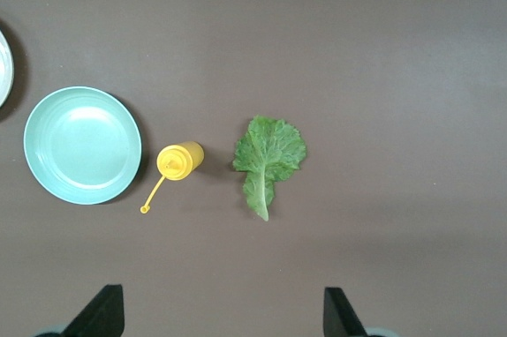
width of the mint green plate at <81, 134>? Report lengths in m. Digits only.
0.196
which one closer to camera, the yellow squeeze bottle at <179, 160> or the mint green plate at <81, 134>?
yellow squeeze bottle
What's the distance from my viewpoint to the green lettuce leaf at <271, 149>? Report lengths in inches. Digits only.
22.7
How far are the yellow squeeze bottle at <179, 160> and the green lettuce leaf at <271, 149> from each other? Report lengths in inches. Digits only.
7.3
